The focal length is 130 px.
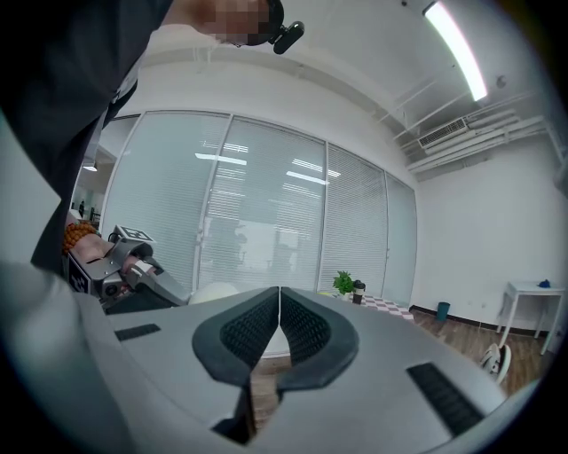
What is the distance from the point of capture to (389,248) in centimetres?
155.5

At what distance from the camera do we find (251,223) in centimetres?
109.0

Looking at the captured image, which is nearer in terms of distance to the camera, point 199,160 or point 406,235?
point 199,160

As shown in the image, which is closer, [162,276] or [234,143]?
[162,276]

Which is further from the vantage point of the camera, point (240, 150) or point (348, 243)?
point (348, 243)

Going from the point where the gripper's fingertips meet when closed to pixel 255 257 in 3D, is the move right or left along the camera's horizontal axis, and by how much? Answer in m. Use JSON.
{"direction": "left", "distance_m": 0.218}

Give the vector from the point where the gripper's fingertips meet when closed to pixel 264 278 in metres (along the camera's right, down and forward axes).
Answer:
(-0.142, 0.403, 0.979)

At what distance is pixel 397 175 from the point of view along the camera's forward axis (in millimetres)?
1727

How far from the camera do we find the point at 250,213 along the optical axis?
109.4 cm

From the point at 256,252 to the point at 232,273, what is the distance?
0.261 meters

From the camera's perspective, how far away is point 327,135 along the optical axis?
4.521ft

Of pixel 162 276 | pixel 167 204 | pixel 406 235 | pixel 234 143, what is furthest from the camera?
pixel 406 235

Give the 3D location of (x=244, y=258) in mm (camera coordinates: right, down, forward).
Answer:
(-308, 272, 1052)

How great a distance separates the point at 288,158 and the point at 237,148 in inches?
19.44

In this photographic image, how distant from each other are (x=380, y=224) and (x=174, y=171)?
2.316 meters

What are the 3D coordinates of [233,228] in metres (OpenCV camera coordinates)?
(-0.392, 0.027, 1.047)

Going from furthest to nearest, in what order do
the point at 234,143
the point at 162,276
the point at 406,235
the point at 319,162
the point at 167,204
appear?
the point at 406,235, the point at 319,162, the point at 234,143, the point at 167,204, the point at 162,276

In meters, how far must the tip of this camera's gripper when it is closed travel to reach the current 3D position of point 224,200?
1.073

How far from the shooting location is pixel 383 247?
4.994ft

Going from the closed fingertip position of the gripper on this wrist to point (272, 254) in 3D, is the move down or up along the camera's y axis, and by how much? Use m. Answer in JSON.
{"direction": "down", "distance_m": 0.193}

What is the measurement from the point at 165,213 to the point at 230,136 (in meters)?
0.884

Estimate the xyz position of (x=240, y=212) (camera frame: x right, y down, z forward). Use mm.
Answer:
(-340, -103, 1072)

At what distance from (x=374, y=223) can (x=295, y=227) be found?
1081mm

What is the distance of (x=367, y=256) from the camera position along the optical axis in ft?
4.673

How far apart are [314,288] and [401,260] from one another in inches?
62.70

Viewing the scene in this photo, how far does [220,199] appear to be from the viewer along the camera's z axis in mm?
1031

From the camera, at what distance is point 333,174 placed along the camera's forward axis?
1.365m
